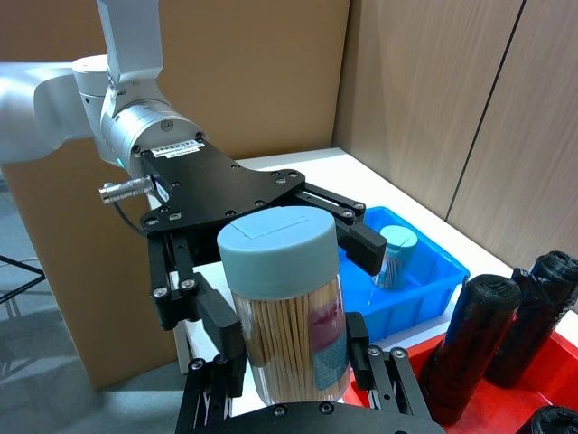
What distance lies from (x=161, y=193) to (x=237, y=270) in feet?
0.344

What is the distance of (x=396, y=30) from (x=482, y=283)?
1.873 ft

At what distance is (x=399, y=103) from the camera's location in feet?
2.323

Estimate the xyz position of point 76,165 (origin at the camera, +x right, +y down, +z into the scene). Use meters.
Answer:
(-0.399, -0.099, 0.668)

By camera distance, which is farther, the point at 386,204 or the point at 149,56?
the point at 386,204

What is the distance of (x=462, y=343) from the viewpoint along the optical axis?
29.4cm

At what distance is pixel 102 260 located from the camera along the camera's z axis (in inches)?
31.40

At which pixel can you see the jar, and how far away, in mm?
[282, 299], 125 mm

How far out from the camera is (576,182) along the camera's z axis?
1.508ft

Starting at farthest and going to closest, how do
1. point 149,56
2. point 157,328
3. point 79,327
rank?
point 157,328, point 79,327, point 149,56

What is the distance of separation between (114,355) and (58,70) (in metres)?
0.874

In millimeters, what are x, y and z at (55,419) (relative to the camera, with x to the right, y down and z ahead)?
(-614, 534, 934)

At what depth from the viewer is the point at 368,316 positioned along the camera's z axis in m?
0.375

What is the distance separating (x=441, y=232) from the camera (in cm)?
63.5

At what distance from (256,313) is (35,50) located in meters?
0.652

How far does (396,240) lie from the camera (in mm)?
458

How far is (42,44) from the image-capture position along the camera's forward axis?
561mm

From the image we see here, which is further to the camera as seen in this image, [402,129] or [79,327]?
[79,327]
